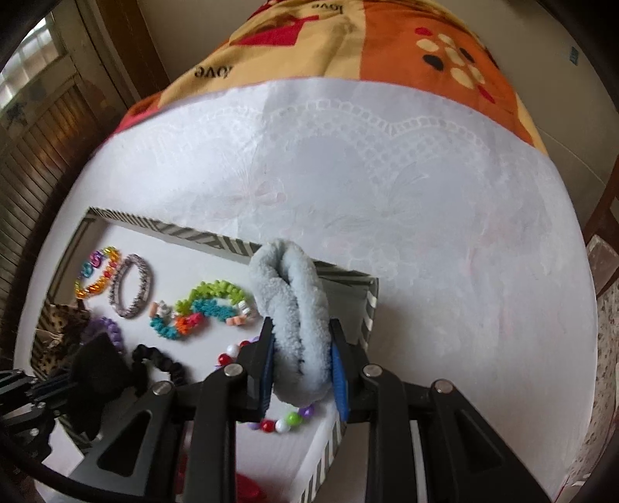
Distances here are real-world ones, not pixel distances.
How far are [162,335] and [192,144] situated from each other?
182 millimetres

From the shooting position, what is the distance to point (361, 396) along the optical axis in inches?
2.73

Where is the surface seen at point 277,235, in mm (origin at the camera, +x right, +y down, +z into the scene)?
(-16, -21, 177)

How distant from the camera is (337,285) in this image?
15.2 cm

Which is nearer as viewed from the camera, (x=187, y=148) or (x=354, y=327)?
(x=354, y=327)

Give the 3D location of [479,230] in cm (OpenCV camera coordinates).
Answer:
(14.8, -2.8, 15.1)

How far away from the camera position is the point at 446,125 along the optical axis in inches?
5.99

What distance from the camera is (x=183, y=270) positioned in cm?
18.3

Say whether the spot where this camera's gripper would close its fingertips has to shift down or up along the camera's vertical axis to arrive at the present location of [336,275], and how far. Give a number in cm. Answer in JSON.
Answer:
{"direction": "up", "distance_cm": 3.0}

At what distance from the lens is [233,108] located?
0.193 m

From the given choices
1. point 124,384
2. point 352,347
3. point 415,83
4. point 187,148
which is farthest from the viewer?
point 187,148

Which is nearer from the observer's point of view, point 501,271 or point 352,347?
point 352,347

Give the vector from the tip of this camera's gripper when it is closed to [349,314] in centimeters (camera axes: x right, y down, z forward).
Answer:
(3.3, -0.3, 2.5)

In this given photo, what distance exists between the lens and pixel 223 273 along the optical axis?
0.178m

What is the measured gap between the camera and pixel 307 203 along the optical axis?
17.5 centimetres

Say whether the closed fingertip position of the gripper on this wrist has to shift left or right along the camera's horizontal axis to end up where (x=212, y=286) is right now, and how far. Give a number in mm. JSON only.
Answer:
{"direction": "left", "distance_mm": 65}

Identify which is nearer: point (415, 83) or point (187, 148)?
point (415, 83)

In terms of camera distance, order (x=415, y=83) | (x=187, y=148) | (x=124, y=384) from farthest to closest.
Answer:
(x=187, y=148) → (x=415, y=83) → (x=124, y=384)

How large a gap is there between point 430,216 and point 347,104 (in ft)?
0.385

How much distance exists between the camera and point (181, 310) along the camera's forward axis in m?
0.161

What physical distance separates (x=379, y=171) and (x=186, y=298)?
0.181 m

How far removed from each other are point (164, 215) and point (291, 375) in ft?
0.622

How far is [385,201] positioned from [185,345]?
0.185 meters

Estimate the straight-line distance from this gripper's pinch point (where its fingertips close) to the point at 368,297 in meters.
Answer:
0.043

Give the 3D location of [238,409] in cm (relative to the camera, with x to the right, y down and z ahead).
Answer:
(-2.0, 4.7, 6.4)

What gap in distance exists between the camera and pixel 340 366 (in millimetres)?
82

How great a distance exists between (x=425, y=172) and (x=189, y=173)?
0.208m
